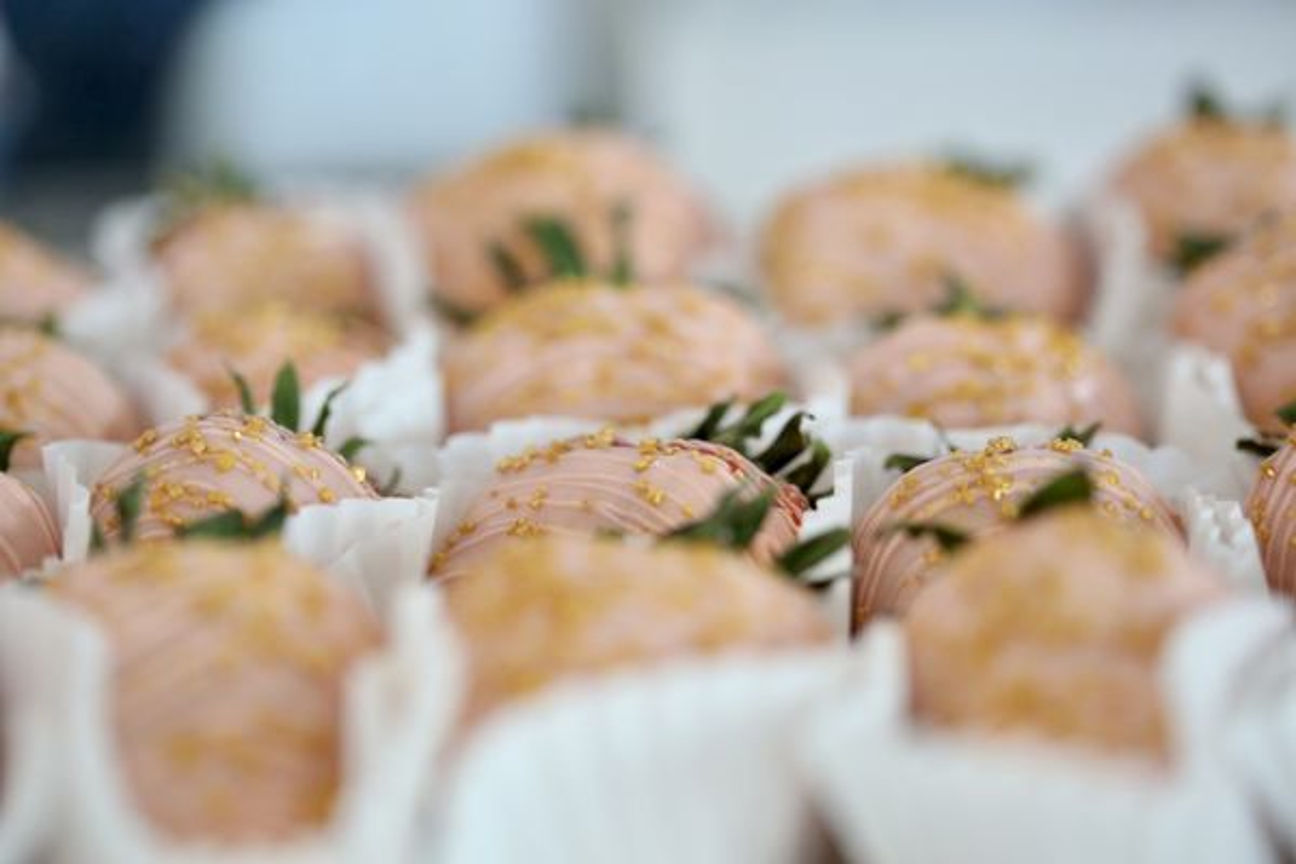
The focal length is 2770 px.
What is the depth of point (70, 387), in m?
0.360
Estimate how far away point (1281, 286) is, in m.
0.372
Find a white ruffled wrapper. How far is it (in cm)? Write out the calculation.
Location: (1158, 465)
Edges: (826, 430), (1245, 517)
Apparent size = √((1245 - 826)² + (517 - 430)²) = 428 px
Real size ≈ 5.2 cm
Depth = focal length × real size / apparent size = 2770 × 5.2 / 428 = 33.7 cm
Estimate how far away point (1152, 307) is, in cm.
42.8
